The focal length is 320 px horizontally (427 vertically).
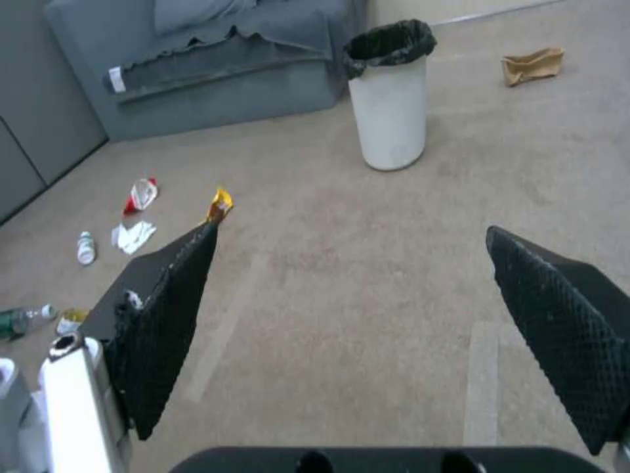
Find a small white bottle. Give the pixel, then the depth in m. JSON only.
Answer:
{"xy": [86, 247], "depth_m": 1.095}

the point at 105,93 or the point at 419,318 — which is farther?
the point at 105,93

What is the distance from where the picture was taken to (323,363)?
626 millimetres

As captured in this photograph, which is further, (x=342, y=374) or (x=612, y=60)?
(x=612, y=60)

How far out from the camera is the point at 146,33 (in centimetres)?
185.5

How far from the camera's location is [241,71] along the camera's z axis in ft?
4.595

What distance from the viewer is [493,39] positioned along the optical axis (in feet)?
4.617

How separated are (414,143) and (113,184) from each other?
1.349 metres

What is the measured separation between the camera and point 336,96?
1.405 m

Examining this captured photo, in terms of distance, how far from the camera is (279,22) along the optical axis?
126.0cm

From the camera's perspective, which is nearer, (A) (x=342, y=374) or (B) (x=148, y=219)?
(A) (x=342, y=374)

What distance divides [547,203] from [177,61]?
4.819 ft

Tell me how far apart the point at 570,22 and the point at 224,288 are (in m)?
1.586

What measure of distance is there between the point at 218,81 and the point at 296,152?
0.551 metres

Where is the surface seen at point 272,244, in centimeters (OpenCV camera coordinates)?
(-11.7, 0.6, 89.6)

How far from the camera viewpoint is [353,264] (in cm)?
76.9

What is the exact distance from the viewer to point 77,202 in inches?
57.68

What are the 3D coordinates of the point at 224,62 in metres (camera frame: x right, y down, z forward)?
(-0.395, -0.582, 1.395)
